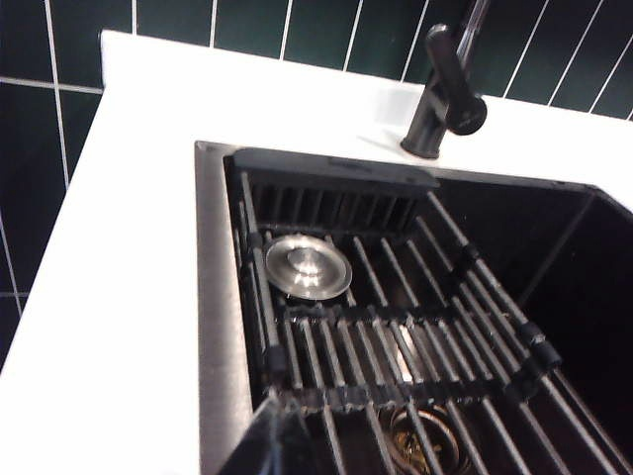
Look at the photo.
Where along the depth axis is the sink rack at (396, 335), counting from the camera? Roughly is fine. 38 centimetres
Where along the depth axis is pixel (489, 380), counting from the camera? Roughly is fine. 35 centimetres
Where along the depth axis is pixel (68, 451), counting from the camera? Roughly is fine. 18 centimetres
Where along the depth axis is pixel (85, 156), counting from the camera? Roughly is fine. 36 centimetres
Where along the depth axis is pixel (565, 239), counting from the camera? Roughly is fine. 58 centimetres
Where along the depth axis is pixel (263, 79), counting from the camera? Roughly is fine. 51 centimetres
